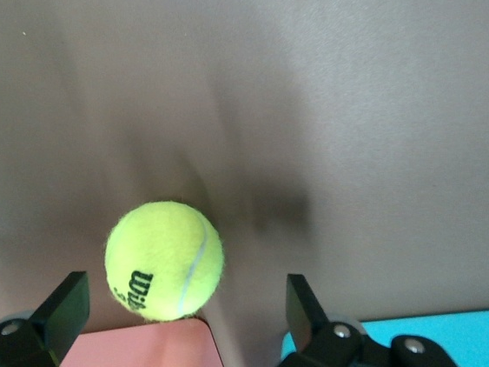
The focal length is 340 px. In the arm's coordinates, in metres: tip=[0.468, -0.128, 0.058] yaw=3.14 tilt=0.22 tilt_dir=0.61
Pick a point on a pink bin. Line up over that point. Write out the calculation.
Pink bin: pixel (150, 348)
Spot straight below the gripper: (193, 275)
Error right in the image ≈ -0.036 m
Error up in the image ≈ -0.071 m
Image right, in the arm's axes = (cos(yaw), sin(yaw)) = (cos(3.14), sin(3.14)) = (-1.000, 0.002)
Image up, in the arm's axes = (-sin(yaw), cos(yaw)) = (-0.002, -1.000)
Move = error right × image right + error up × image up = -0.036 × (-1.000, 0.002) + (-0.071) × (-0.002, -1.000) = (0.036, 0.071) m
New position = tip + move = (0.468, -0.128) + (0.036, 0.071) = (0.504, -0.057) m
Distance to move = √(0.036² + 0.071²) = 0.080 m
Lined up before moving (within 0.02 m)? 0.080 ≥ 0.02, so no
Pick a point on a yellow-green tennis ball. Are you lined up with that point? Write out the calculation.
Yellow-green tennis ball: pixel (164, 258)
Spot straight below the gripper: (193, 275)
Error right in the image ≈ -0.014 m
Error up in the image ≈ 0.010 m
Image right, in the arm's axes = (cos(yaw), sin(yaw)) = (cos(3.14), sin(3.14)) = (-1.000, 0.002)
Image up, in the arm's axes = (-sin(yaw), cos(yaw)) = (-0.002, -1.000)
Move = error right × image right + error up × image up = -0.014 × (-1.000, 0.002) + 0.010 × (-0.002, -1.000) = (0.014, -0.010) m
New position = tip + move = (0.468, -0.128) + (0.014, -0.010) = (0.482, -0.138) m
Distance to move = √(0.014² + (-0.010)²) = 0.017 m
Lined up (within 0.02 m)? 0.017 < 0.02, so yes
